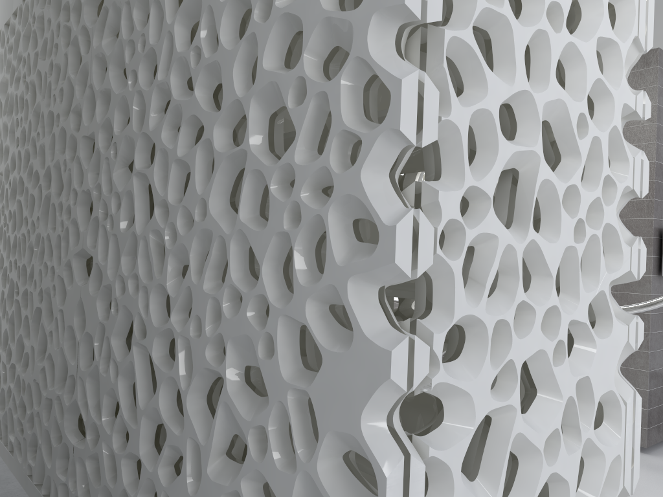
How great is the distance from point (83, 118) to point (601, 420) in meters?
2.59

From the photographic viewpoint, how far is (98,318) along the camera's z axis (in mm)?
2517

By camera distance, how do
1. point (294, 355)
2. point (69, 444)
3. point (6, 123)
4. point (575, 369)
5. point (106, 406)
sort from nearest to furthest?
point (294, 355), point (575, 369), point (106, 406), point (69, 444), point (6, 123)

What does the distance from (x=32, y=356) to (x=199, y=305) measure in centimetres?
213

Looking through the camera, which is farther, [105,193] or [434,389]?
[105,193]

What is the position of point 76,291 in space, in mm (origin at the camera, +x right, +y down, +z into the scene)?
(-1226, 207, 2762)

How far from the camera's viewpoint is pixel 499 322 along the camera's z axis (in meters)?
1.45

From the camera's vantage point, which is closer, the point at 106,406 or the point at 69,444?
the point at 106,406

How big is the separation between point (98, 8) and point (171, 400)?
2.11 m

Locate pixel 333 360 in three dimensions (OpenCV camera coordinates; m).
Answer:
(0.00, 0.26, 1.31)

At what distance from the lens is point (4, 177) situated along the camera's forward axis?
4.15 meters

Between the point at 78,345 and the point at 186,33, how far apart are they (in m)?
1.55

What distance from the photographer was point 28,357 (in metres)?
3.51

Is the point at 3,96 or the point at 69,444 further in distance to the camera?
the point at 3,96

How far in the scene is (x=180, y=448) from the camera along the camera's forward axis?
1870 mm

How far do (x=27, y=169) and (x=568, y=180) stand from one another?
3.27m

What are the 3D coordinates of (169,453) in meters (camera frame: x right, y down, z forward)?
(-0.56, 0.70, 1.97)

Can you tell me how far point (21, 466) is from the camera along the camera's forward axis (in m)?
3.45

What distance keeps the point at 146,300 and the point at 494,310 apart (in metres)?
1.35

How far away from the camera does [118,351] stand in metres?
2.36

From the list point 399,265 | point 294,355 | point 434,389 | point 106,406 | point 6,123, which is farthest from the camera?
point 6,123

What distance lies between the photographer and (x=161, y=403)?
79.1 inches

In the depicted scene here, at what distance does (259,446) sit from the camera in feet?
5.15
